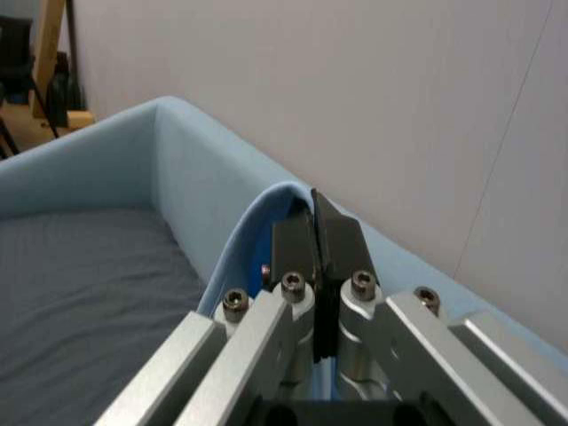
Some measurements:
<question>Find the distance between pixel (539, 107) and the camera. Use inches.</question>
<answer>That's 16.5 inches.</answer>
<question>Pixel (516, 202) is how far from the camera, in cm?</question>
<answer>It's roughly 44.9 centimetres from the lens.</answer>
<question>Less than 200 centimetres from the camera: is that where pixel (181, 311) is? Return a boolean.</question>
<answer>true</answer>
